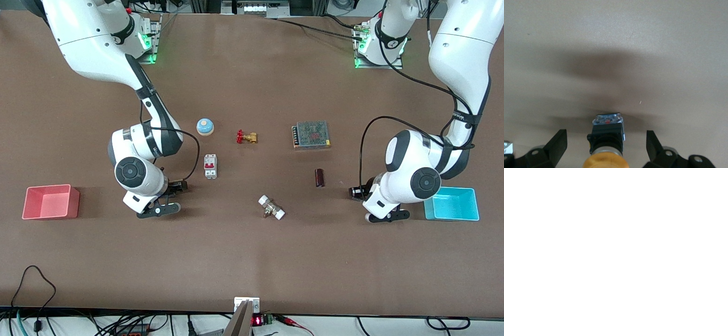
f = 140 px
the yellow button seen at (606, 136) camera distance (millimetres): 133
